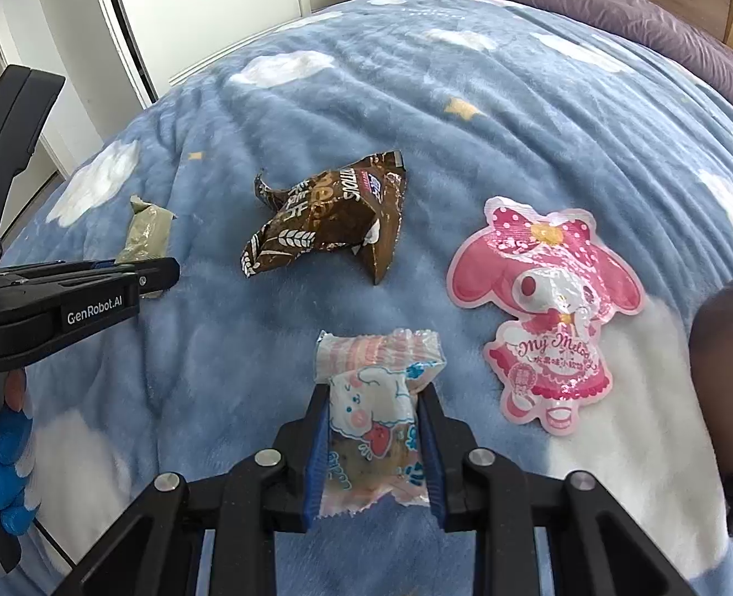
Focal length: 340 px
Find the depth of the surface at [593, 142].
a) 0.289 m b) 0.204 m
b) 0.204 m
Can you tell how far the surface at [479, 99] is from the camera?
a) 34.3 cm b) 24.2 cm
b) 24.2 cm
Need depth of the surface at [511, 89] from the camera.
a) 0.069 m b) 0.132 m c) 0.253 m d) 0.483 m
c) 0.253 m
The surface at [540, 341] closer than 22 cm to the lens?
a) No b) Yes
b) Yes
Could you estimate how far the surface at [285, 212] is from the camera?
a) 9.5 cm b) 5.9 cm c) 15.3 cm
c) 15.3 cm
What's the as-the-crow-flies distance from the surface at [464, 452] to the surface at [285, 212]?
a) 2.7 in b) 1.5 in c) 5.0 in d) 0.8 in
c) 5.0 in
